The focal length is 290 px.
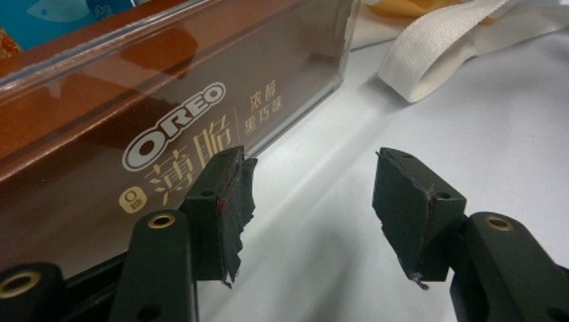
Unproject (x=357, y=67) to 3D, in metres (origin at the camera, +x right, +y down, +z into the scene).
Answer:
(0.048, -0.062, 0.193)

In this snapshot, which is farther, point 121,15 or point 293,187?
point 293,187

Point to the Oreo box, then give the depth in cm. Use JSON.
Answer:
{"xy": [136, 121], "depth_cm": 8.2}

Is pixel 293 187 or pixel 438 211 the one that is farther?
pixel 293 187

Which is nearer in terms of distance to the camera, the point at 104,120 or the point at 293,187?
the point at 104,120

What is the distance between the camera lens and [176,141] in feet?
0.319

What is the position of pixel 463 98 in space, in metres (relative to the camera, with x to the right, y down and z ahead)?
(0.109, -0.038, 0.176)

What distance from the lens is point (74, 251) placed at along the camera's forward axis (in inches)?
3.45

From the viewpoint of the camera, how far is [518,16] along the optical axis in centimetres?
21.0

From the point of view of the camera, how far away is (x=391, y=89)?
18.1 cm

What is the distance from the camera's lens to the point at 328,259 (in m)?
0.117

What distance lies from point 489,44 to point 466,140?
3.81 inches

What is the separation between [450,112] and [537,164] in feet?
0.162

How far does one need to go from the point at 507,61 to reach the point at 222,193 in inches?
9.03

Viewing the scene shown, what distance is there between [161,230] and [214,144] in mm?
57

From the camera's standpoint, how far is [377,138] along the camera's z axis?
156 mm

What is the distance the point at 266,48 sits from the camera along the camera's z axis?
110 mm

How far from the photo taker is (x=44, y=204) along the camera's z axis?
0.073 metres
